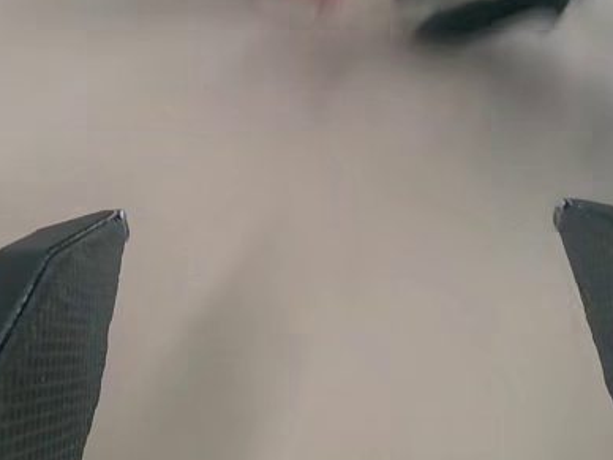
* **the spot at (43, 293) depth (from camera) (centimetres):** 6.8
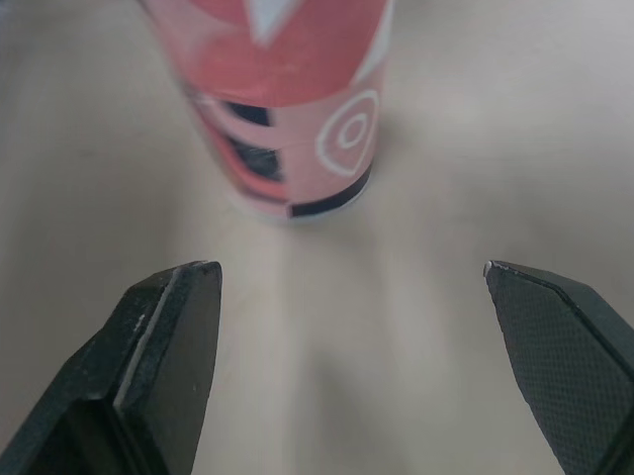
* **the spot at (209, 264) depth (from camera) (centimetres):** 9.2
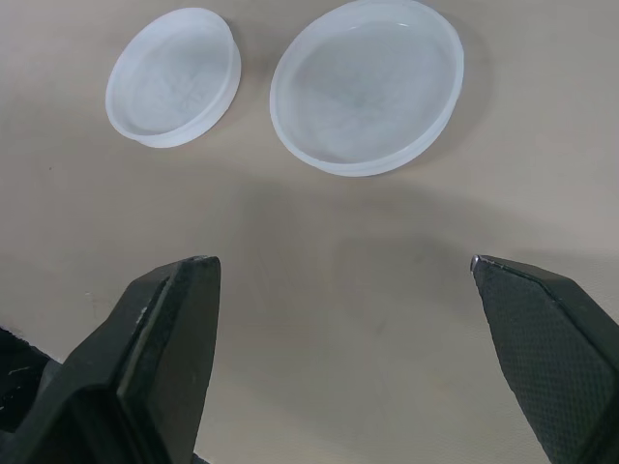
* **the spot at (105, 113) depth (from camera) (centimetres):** 18.2
